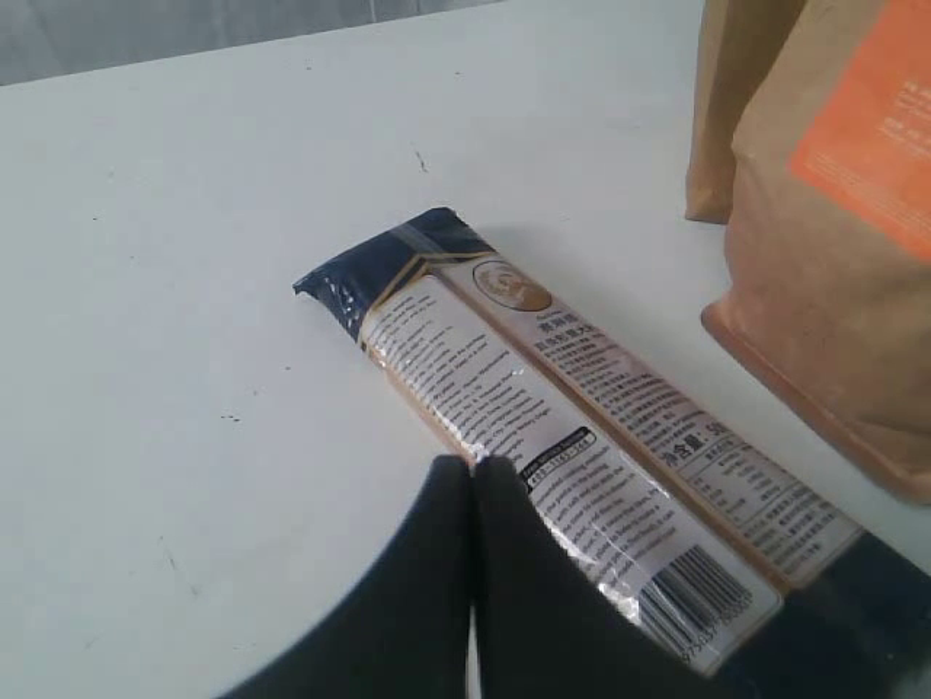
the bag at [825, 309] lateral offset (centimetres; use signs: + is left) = -13.1
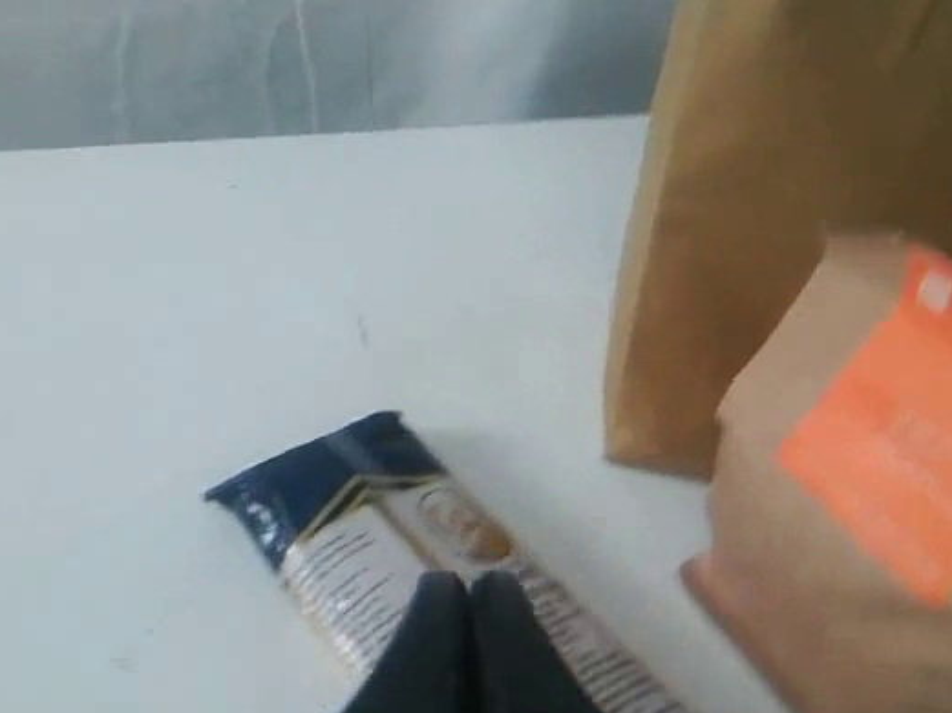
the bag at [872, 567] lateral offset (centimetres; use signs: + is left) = -12.1
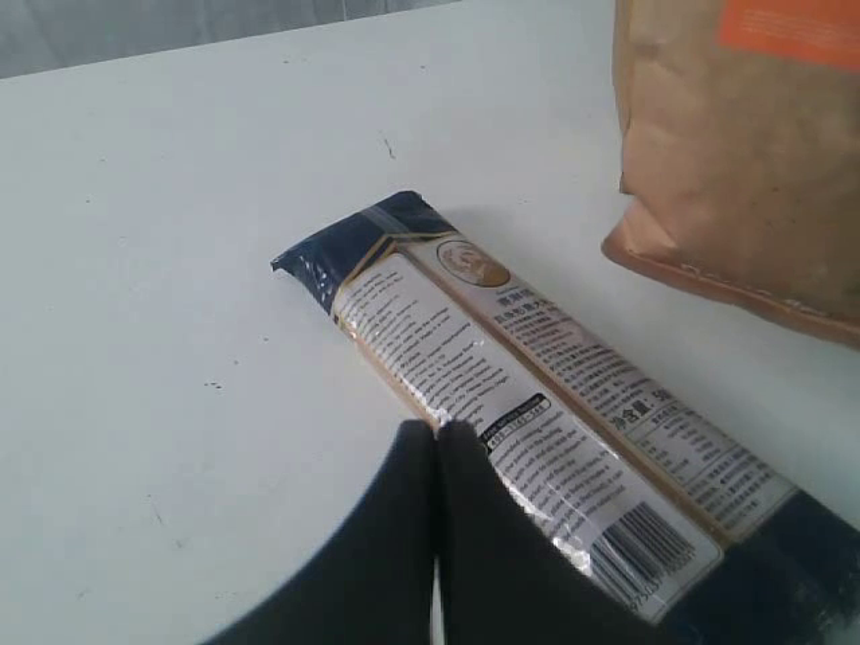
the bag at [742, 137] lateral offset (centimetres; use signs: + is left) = -11.6
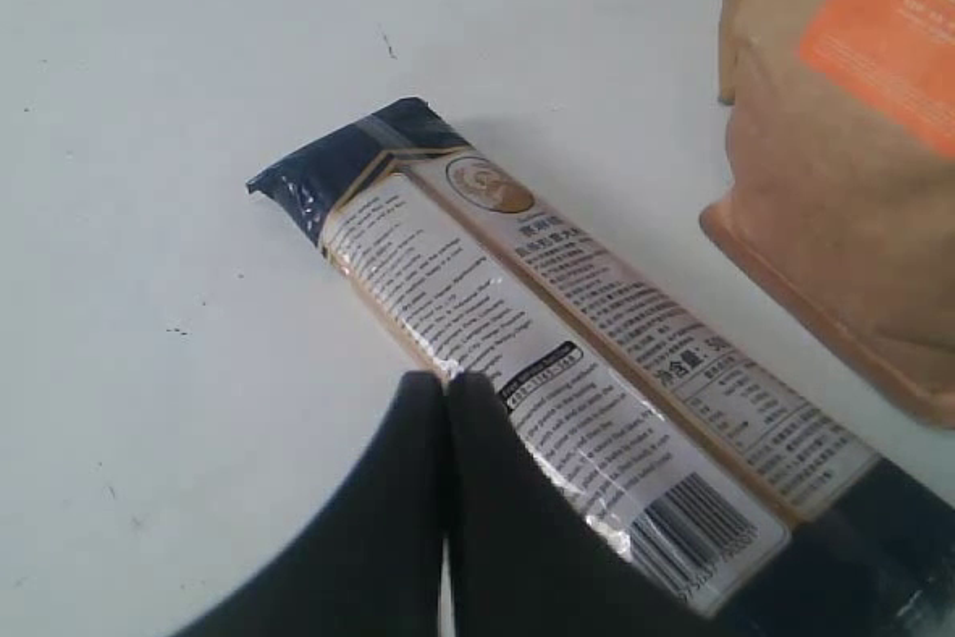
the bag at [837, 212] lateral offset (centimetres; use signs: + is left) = -13.2
